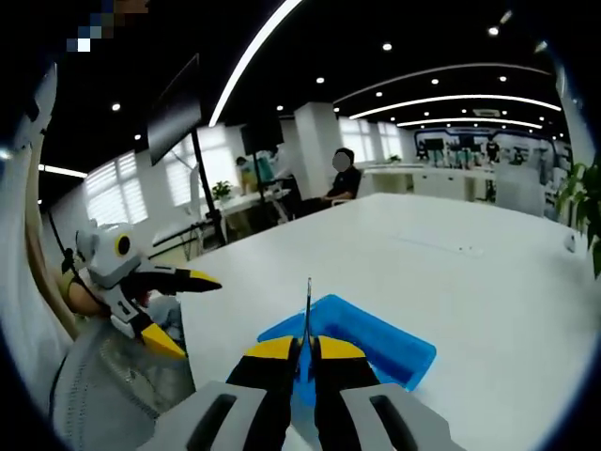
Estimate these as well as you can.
**Question:** From this vantage point, how far off is the container located at (386, 347)? Use a full sentence.
**Answer:** The estimated depth of the container located at (386, 347) from the camera is 190 mm.

**Question:** Who's closer to the camera, the spot at pixel (385, 366) or the spot at pixel (395, 137)? Use a full sentence.
**Answer:** Between the spot at pixel (395, 137) and the spot at pixel (385, 366), the nearer to the camera turns out to be the spot at pixel (385, 366).

**Question:** Could you estimate how far the spot at pixel (171, 236) is from the camera? Use a full sentence.
**Answer:** The distance between the lens and the spot at pixel (171, 236) is 687 mm.

**Question:** How far is the spot at pixel (171, 235) from where the picture was taken? Use a full sentence.
**Answer:** In this image, the depth of the spot at pixel (171, 235) is roughly 691 mm.

**Question:** Is the spot at pixel (433, 124) farther from the camera than the spot at pixel (229, 93), or is it the other way around? Use a full sentence.
**Answer:** In terms of distance to the camera, between the spot at pixel (433, 124) and the spot at pixel (229, 93) the larger belongs to the spot at pixel (433, 124).

**Question:** What is the depth value of the spot at pixel (404, 296)? Use a full sentence.
**Answer:** The camera is separated from the spot at pixel (404, 296) by 299 mm.

**Question:** Using depth, how far is the container located at (386, 347) from the spot at pixel (404, 296)? Use a full sentence.
**Answer:** The actual distance between the container located at (386, 347) and the spot at pixel (404, 296) is close to 136 mm.

